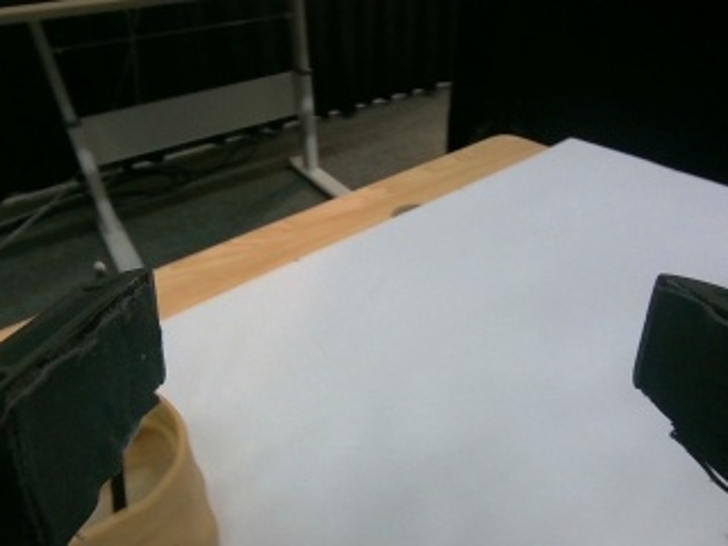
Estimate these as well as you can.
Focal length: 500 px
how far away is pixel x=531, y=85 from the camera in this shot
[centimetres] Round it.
125 centimetres

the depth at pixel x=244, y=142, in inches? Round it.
90 inches

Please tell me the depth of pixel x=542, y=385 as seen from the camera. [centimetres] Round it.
31 centimetres

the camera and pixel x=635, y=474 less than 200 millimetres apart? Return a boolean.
false

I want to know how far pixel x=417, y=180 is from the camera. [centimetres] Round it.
58 centimetres

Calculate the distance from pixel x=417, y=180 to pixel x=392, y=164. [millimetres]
1505 millimetres

